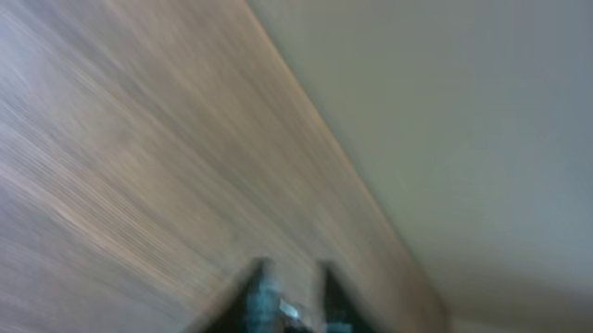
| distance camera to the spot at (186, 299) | 12.6 inches |
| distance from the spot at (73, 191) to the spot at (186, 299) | 6.1 inches |
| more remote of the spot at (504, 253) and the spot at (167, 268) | The spot at (504, 253) |
